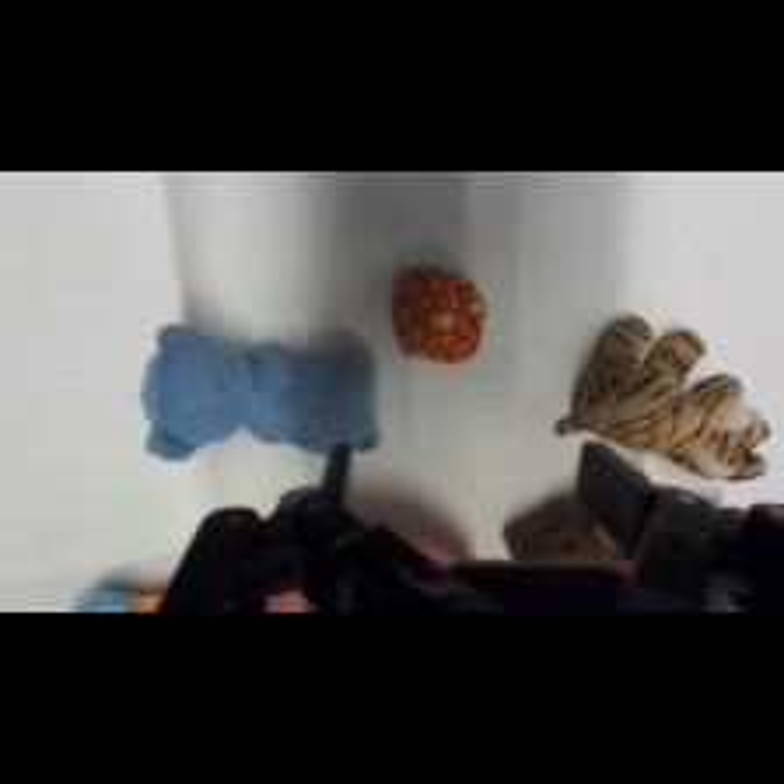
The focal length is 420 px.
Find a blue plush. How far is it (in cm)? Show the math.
Location: (197, 393)
Endpoints: (144, 395), (371, 384)
Size in pixels = √((371 − 144)² + (395 − 384)²) = 227 px
Physical size ≈ 13.9 cm
Depth = focal length × physical size / size in pixels = 420 × 13.9 / 227 = 25.7 cm
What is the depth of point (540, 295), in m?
0.322
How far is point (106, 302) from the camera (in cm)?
30.7
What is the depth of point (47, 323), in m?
0.308
